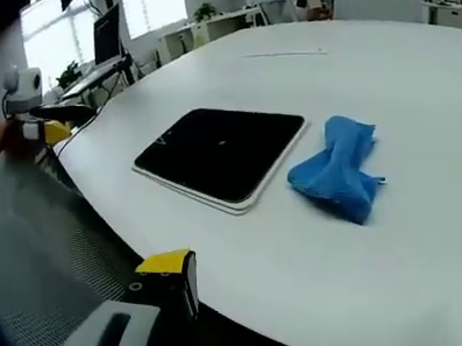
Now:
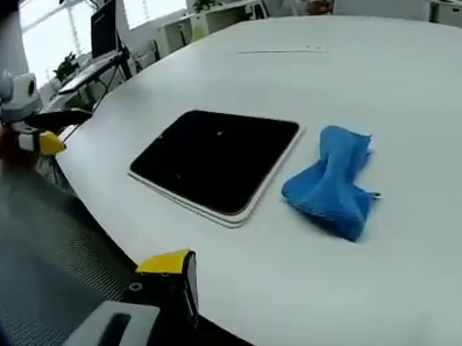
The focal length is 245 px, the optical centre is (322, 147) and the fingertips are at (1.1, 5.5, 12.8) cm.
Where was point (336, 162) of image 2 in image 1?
[341, 150]
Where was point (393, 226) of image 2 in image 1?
[399, 212]
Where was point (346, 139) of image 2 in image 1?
[350, 128]
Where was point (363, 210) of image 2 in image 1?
[370, 192]
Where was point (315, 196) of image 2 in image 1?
[322, 179]
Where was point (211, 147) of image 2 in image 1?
[215, 141]
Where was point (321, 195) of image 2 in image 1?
[328, 178]
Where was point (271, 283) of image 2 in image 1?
[277, 269]
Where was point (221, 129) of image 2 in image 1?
[226, 125]
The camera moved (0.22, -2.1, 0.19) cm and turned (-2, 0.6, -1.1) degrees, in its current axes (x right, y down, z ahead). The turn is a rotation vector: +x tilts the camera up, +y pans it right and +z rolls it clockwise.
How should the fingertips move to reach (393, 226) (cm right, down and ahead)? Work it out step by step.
In image 1: (399, 212)
Lens distortion: too large to triangulate
Depth by eye ~ 20.1 cm
Right of the camera ~ 6.2 cm
Down from the camera ~ 7.0 cm
From the fingertips = (right, down, depth) - fingertips = (6.2, 7.0, 20.1) - (1.1, 5.5, 12.8) = (5.1, 1.5, 7.3) cm
Is that point where the fingertips would close? no
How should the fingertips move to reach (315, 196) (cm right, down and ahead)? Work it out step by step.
In image 1: (322, 179)
Lens distortion: small
Without the rotation = (322, 179) rotated by (2, -0.6, 1.1) degrees = (319, 170)
Parallax in y = 170 - 196 = -26 px
Pixels from centre = 170 - 147 = 23 px
Depth = (focal length * move down - pixels from centre * move ahead) / parallax = (245 * (-2.1) - 23 * 0.19) / (-26) = (-514.5 - 4.37) / (-26) = -518.87 / (-26) = 20.0 cm
Right of the camera = (x - centre x) * depth / focal length = (315 - 322) * 20.0 / 245 = -0.6 cm
Down from the camera = (y - centre y) * depth / focal length = (196 - 147) * 20.0 / 245 = 4.0 cm
From the fingertips = (right, down, depth) - fingertips = (-0.6, 4.0, 20.0) - (1.1, 5.5, 12.8) = (-1.7, -1.5, 7.2) cm
Is that point where the fingertips would close? no
